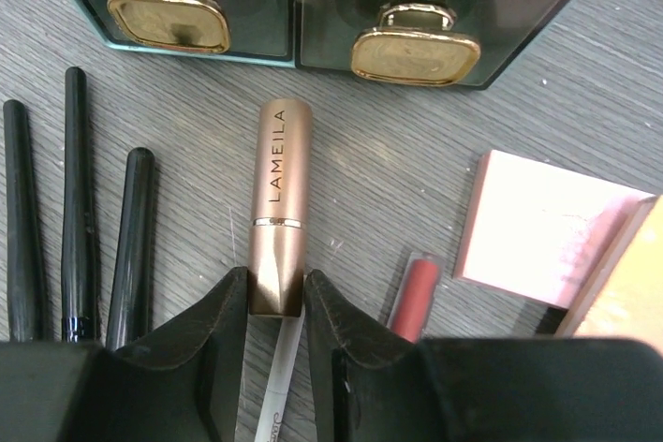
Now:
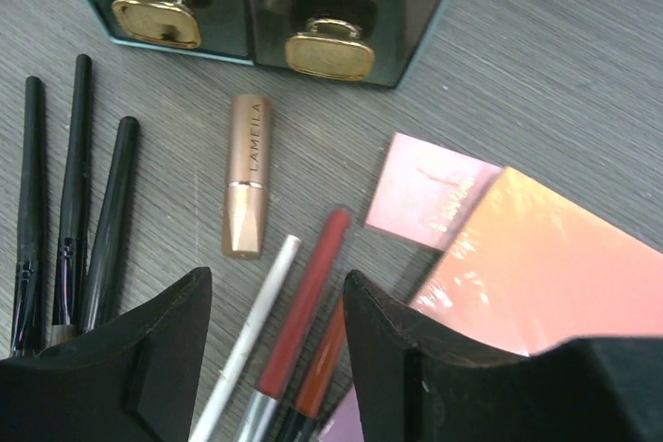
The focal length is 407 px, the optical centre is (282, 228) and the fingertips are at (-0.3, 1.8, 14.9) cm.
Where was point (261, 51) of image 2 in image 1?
[306, 48]
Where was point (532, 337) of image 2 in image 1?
out of view
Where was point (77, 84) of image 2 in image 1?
[69, 106]
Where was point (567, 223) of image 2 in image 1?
out of view
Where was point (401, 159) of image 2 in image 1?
[499, 184]
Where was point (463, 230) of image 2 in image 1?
[599, 281]
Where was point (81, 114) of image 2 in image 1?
[78, 146]
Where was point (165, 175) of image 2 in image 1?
[192, 221]
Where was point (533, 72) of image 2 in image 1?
[661, 53]
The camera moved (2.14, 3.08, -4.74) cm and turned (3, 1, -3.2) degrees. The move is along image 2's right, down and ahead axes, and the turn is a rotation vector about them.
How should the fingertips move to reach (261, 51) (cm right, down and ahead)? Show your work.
In image 1: (306, 48)
Lens distortion: small
Without the rotation = (306, 48) rotated by (-3, -1, 3.2) degrees = (308, 74)
Disparity in x = 308 - 261 = 47 px
Pixels from centre = 308 - 282 = 26 px
Depth = (focal length · move right - pixels from centre · move ahead) / disparity = (407 · 2.14 - 26 · (-4.74)) / 47 = (870.98 - (-123.24)) / 47 = 994.22 / 47 = 21.2 cm
Right of the camera = (x - centre x) · depth / focal length = (261 - 282) · 21.2 / 407 = -1.1 cm
Down from the camera = (y - centre y) · depth / focal length = (51 - 228) · 21.2 / 407 = -9.2 cm
From the fingertips = (right, down, depth) - fingertips = (-1.1, -9.2, 21.2) - (-0.3, 1.8, 14.9) = (-0.8, -11.0, 6.3) cm
Between the fingers? no
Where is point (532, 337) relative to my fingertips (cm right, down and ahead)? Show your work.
In image 1: out of view, so can't triangulate
Depth ≈ 16.7 cm
Right of the camera = (x - centre x) · depth / focal length = (532 - 282) · 16.7 / 407 = 10.3 cm
Down from the camera = (y - centre y) · depth / focal length = (337 - 228) · 16.7 / 407 = 4.5 cm
From the fingertips = (right, down, depth) - fingertips = (10.3, 4.5, 16.7) - (-0.3, 1.8, 14.9) = (10.6, 2.7, 1.8) cm
Between the fingers? no
